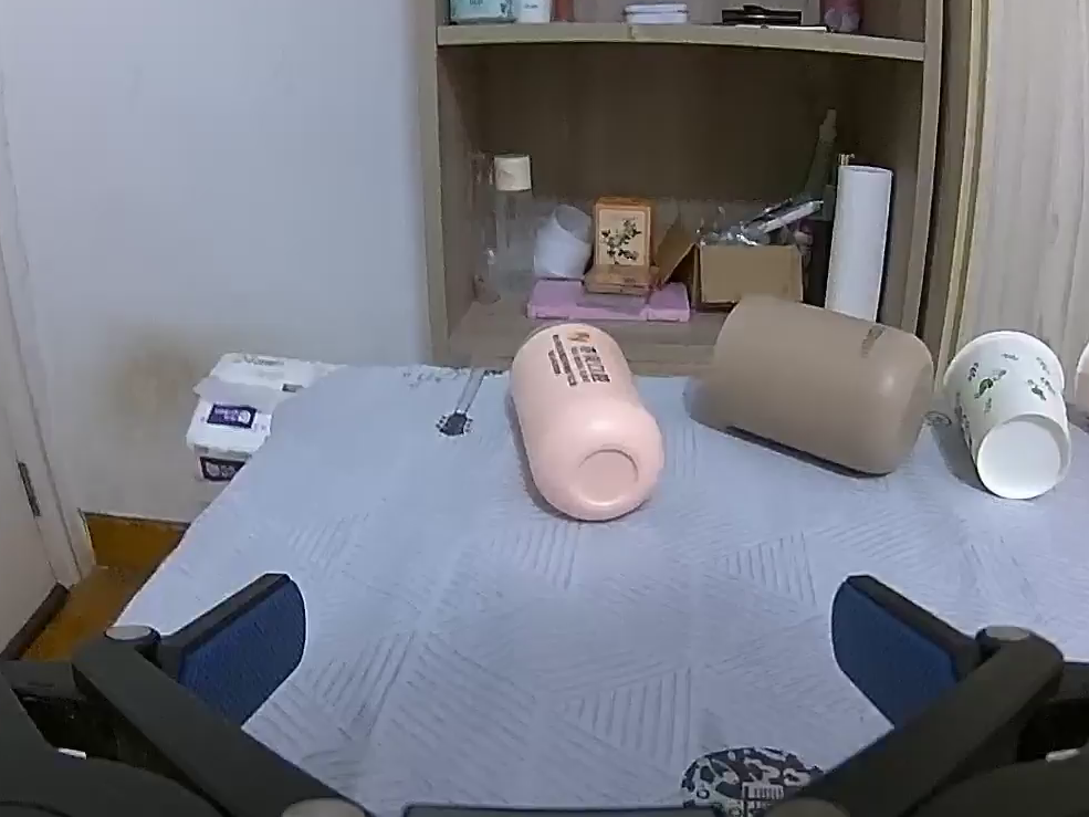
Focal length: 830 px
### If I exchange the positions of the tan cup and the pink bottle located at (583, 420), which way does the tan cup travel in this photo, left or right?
left

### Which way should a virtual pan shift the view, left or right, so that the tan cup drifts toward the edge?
left

